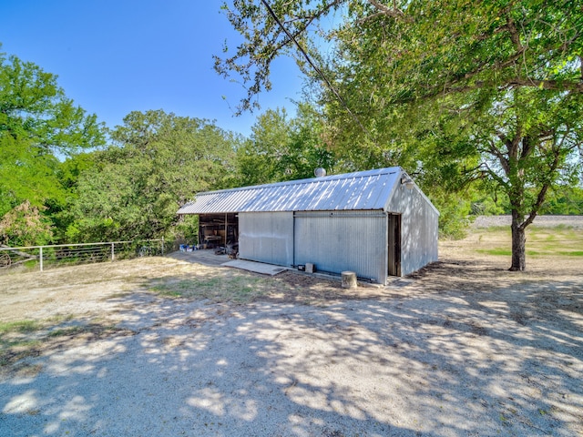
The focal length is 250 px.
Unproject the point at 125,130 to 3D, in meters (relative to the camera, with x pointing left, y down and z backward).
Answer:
(14.17, -7.49, -21.56)

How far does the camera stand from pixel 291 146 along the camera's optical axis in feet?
61.0

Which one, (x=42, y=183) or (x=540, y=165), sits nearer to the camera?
(x=540, y=165)

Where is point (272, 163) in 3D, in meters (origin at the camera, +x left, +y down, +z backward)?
(1.47, -4.34, -19.94)

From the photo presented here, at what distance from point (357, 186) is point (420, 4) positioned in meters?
5.00

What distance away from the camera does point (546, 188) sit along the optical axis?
8523 mm

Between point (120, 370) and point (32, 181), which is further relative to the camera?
point (32, 181)

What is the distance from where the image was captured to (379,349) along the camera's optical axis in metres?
3.74

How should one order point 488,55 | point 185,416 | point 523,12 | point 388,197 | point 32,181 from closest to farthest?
point 185,416 < point 523,12 < point 488,55 < point 388,197 < point 32,181

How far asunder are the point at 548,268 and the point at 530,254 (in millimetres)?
4444

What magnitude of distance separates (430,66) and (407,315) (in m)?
5.52

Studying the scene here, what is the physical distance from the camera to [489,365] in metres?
3.29

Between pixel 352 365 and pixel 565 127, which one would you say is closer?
pixel 352 365

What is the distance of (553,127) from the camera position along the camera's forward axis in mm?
7730

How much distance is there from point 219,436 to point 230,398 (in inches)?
19.4

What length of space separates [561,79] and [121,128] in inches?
1026

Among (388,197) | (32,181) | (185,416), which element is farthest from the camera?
(32,181)

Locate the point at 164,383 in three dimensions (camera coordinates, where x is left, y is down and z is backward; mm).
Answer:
(1479, 1925, -2945)

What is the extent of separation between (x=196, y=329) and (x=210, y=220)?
11892 mm

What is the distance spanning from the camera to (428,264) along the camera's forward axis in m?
10.8

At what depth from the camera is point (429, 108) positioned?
6.80 meters

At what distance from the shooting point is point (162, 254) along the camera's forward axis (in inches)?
539

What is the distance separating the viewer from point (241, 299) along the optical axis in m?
6.15
